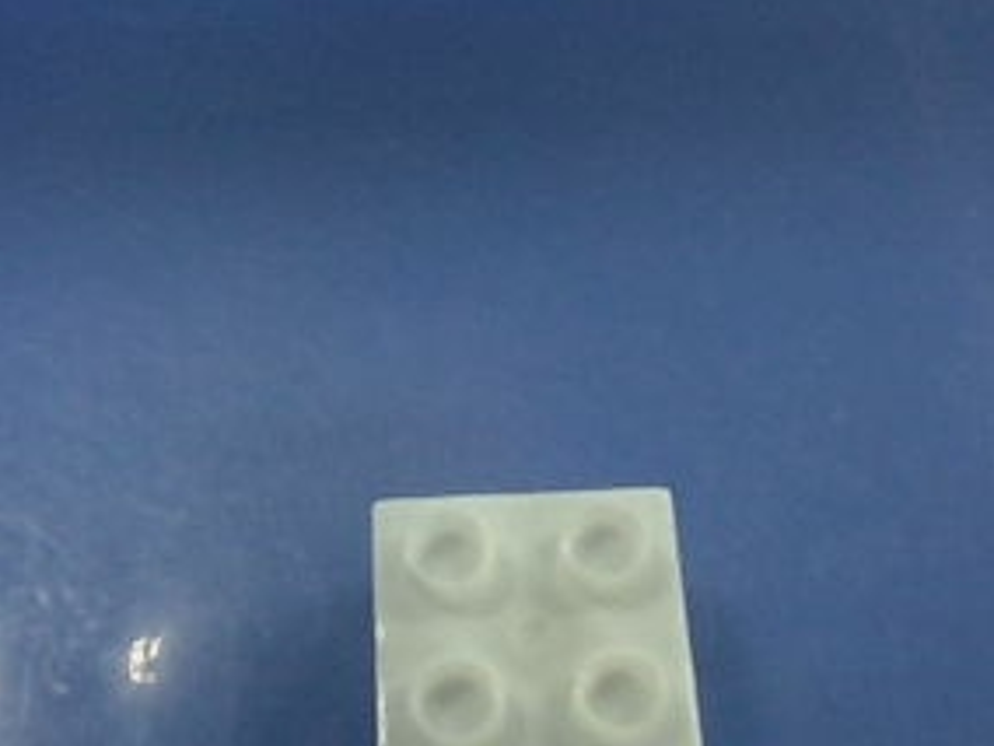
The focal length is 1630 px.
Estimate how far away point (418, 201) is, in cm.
21.7
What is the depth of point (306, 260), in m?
0.21
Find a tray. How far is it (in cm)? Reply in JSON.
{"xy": [929, 89], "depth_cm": 22.7}
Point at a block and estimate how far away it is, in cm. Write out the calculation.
Pixel: (533, 660)
Edges: (378, 651), (682, 633)
Apparent size = sqrt((682 - 378)^2 + (651 - 633)^2) = 305 px
Actual size ≈ 3.1 cm
Depth = focal length * actual size / apparent size = 1630 * 3.1 / 305 = 16.6 cm
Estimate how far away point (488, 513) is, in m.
0.17
